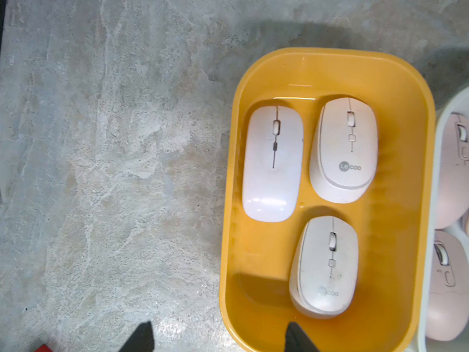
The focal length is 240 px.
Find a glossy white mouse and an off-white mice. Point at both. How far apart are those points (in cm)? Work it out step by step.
Glossy white mouse: at (344, 146), depth ≈ 23.6 cm
Off-white mice: at (274, 134), depth ≈ 24.5 cm
Difference across the image ≈ 6.7 cm
Depth difference = 24.5 − 23.6 = 0.9 cm
Straight-line distance = √(difference across the image² + depth difference²) = √(6.7² + 0.9²) = 6.8 cm
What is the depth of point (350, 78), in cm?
22.7
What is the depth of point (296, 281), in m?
0.246
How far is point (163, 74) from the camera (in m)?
0.275
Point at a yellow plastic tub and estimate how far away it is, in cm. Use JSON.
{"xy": [296, 77], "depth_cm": 23.2}
